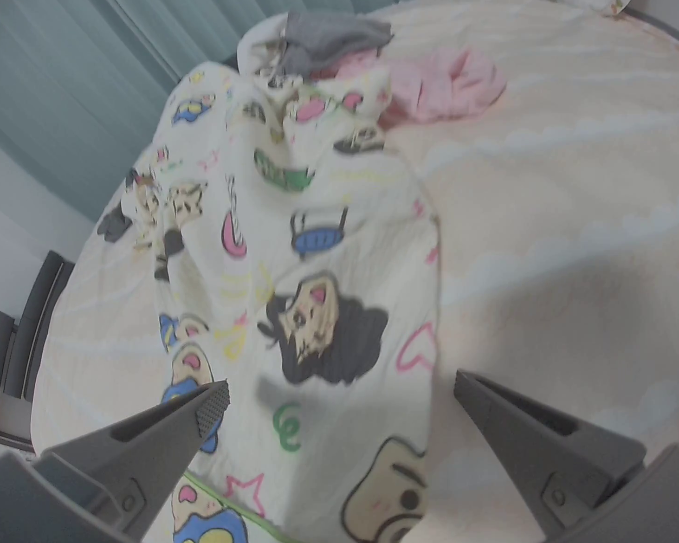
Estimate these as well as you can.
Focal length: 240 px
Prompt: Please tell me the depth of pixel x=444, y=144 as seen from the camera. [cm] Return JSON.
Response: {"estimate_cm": 13.1}

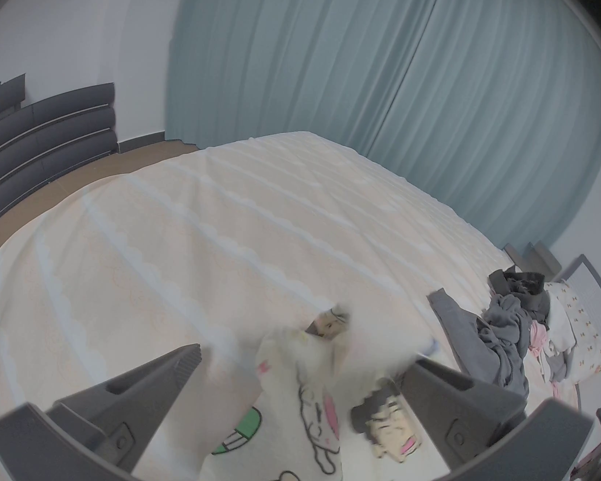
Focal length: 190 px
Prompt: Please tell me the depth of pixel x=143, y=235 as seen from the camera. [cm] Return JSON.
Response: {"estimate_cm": 15.2}

